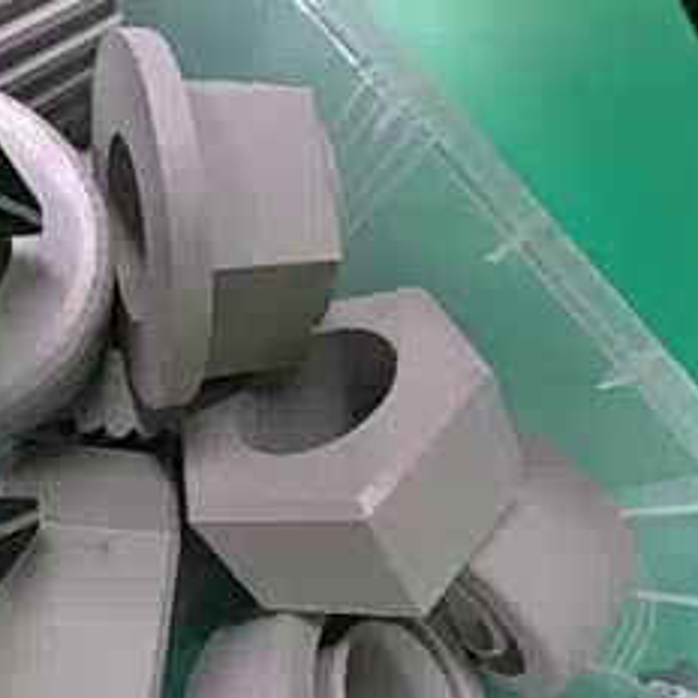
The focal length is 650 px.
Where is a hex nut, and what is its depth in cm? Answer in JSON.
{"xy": [428, 521], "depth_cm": 15.8}
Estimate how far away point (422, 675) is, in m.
0.219
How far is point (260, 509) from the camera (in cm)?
15.8
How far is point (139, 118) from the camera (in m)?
0.148
